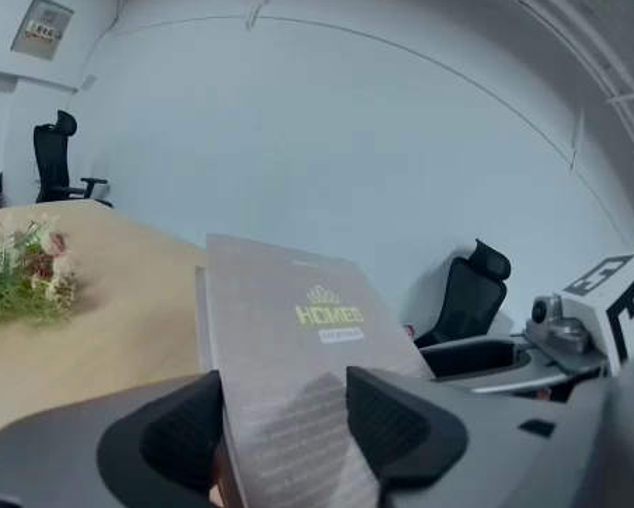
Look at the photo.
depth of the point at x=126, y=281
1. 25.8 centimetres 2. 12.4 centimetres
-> 1.
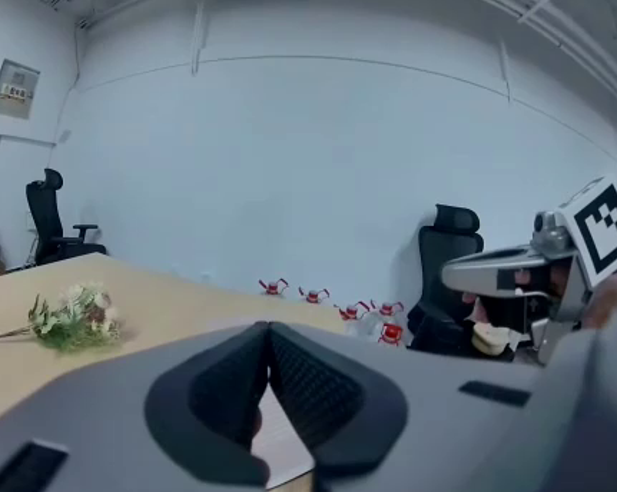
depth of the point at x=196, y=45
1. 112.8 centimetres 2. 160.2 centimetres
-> 1.
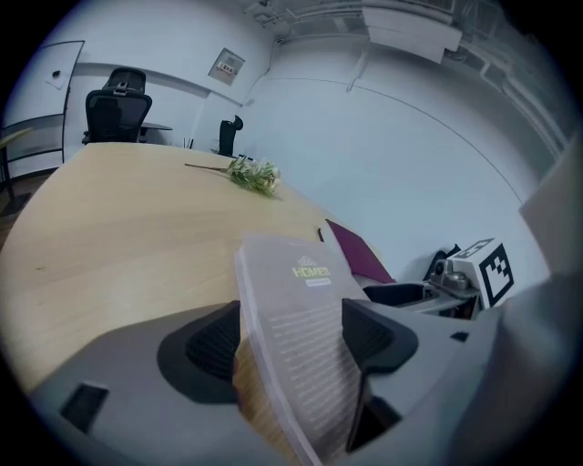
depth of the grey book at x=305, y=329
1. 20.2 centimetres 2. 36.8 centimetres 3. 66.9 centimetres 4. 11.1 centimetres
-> 4.
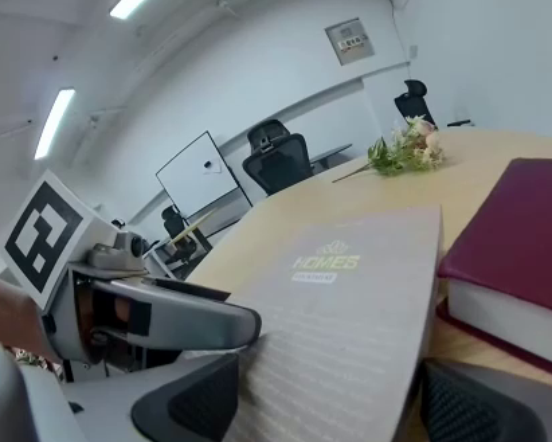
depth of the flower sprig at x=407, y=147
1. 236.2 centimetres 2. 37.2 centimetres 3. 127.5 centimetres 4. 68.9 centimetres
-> 2.
